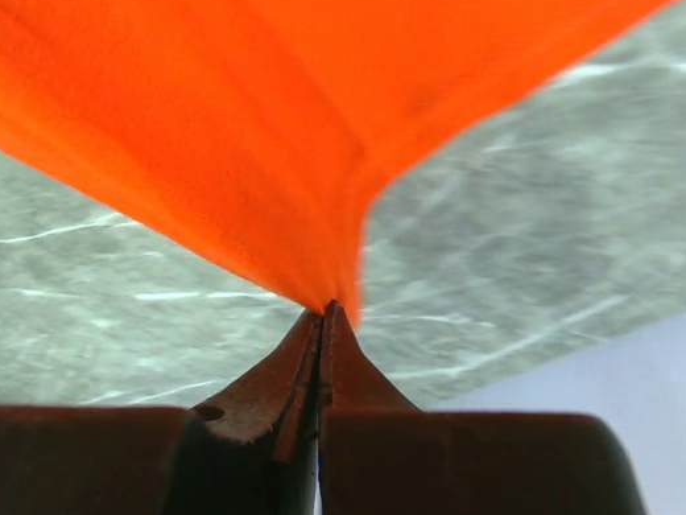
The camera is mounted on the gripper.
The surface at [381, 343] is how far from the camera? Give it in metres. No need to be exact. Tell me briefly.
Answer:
The distance between the lens and the surface at [381, 343] is 0.26m.
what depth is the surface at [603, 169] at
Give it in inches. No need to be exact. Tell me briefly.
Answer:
The z-distance from the camera to the surface at [603, 169] is 7in.
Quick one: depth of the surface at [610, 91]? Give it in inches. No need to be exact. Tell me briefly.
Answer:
From where the picture was taken, the surface at [610, 91] is about 6in away.
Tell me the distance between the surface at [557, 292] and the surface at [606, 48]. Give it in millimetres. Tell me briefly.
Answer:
The surface at [606, 48] lies at a distance from the surface at [557, 292] of about 125mm.
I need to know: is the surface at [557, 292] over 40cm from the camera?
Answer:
No
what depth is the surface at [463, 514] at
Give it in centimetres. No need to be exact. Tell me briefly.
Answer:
In this image, the depth of the surface at [463, 514] is roughly 3cm.
